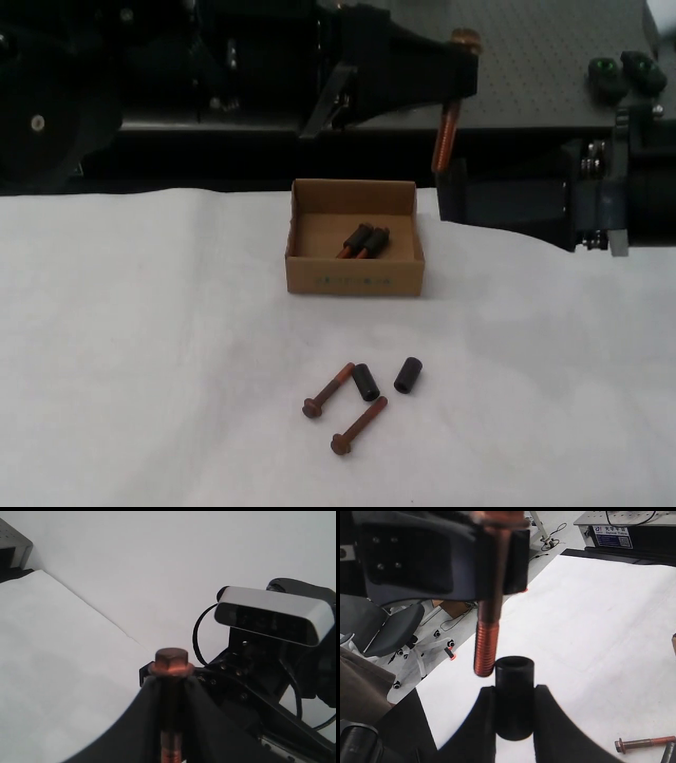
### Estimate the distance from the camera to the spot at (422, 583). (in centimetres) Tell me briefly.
Roughly 11.4 cm from the viewpoint.

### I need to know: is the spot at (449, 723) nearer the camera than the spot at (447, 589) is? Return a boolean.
false

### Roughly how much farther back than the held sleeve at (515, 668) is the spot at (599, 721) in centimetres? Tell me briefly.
Close to 29.4 cm.

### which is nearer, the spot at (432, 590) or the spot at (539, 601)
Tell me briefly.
The spot at (432, 590) is closer.

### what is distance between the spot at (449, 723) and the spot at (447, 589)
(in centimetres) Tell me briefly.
I'd say 53.3 cm.

